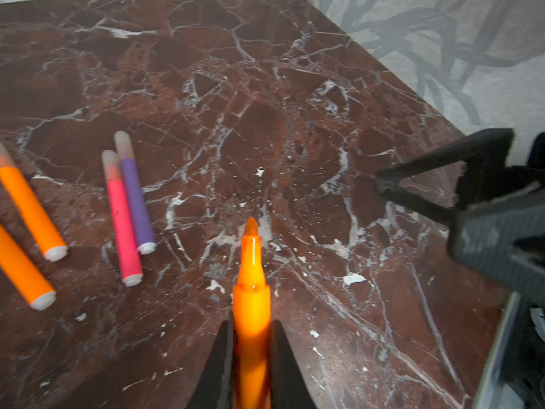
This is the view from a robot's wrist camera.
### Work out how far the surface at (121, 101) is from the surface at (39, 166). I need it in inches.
4.5 in

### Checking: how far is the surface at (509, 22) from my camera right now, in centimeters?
42.4 cm

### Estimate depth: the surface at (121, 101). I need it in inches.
10.7 in

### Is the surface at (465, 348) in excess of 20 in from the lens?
No

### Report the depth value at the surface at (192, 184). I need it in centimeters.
25.4 cm

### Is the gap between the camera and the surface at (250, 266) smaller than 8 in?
Yes

